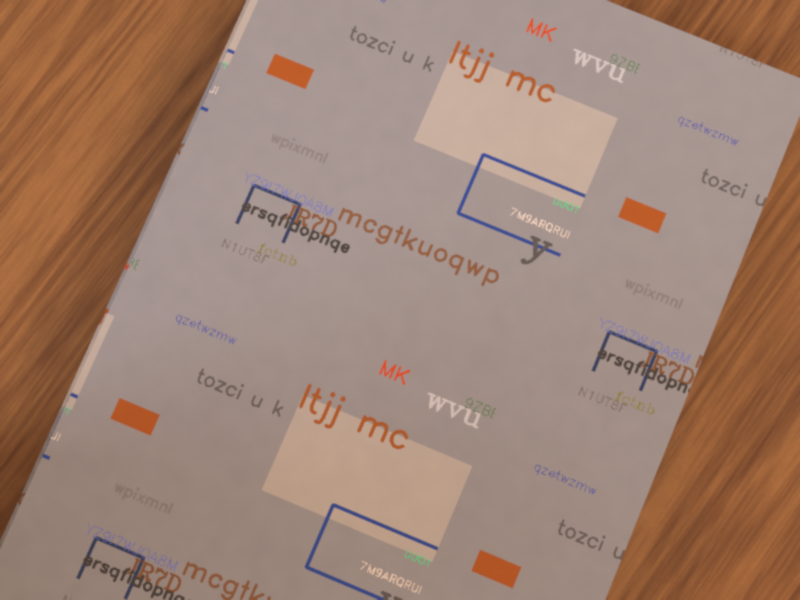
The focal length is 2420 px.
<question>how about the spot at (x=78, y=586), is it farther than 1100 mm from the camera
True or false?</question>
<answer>False.</answer>
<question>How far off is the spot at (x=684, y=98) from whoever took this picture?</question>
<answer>591 mm.</answer>
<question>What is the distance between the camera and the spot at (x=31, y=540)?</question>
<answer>568 mm.</answer>
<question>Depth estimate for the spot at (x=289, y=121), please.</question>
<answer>589 mm.</answer>
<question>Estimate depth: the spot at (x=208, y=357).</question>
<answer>577 mm.</answer>
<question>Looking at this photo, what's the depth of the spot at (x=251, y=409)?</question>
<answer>575 mm.</answer>
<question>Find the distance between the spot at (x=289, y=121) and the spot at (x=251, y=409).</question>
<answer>71 mm.</answer>
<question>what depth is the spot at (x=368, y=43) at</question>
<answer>593 mm.</answer>
